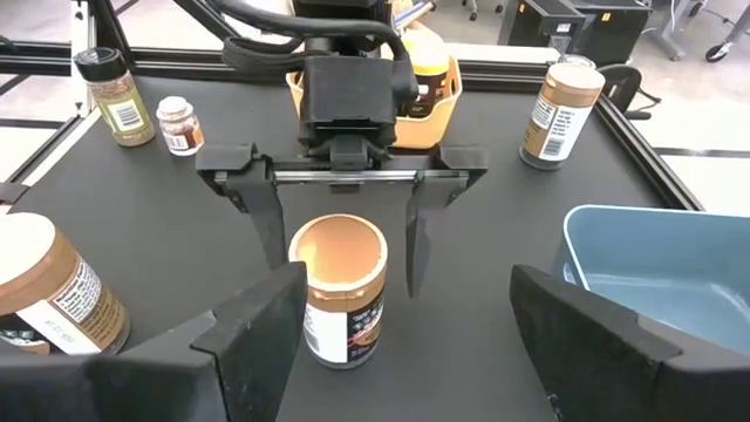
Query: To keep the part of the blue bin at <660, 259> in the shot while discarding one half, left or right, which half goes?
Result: left
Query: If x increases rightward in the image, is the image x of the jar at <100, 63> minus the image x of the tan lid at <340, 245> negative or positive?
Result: negative
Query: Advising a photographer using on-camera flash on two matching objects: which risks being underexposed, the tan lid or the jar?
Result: the jar
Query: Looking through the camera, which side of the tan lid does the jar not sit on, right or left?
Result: right
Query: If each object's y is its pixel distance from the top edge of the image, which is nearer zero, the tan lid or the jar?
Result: the jar
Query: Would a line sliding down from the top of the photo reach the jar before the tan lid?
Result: yes
